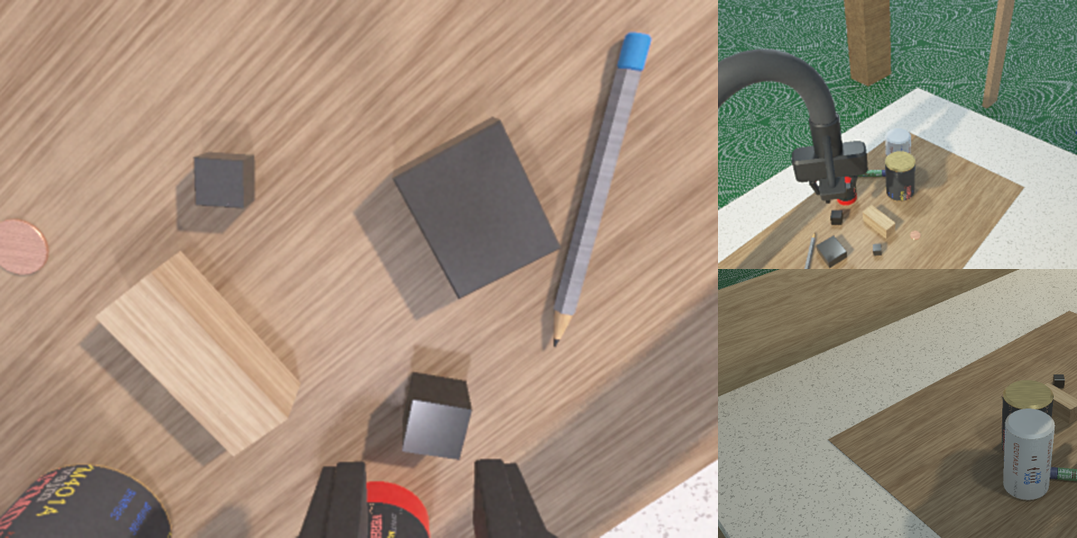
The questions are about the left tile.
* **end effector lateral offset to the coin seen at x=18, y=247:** left 7 inches
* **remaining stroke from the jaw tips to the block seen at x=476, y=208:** 4 inches
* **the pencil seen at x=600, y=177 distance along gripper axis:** 5 inches
